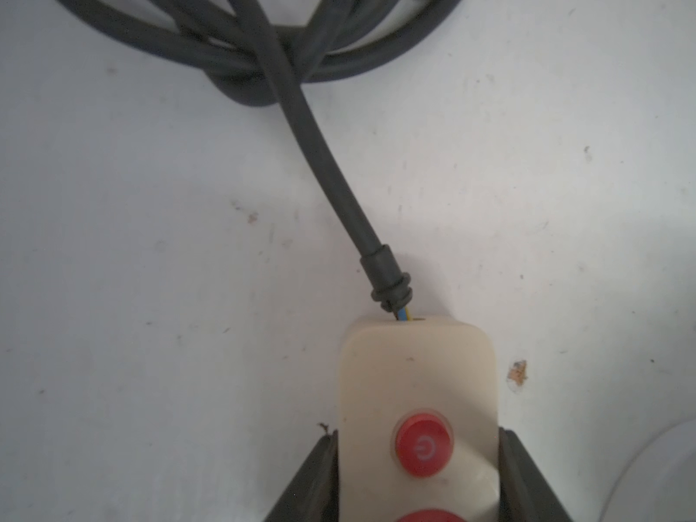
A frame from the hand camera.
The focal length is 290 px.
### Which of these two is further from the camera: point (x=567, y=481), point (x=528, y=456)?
Point (x=567, y=481)

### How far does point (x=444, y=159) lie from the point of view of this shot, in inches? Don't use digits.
Four inches

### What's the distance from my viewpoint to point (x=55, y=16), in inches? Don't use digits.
Four inches

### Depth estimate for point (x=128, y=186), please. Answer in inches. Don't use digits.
Four inches

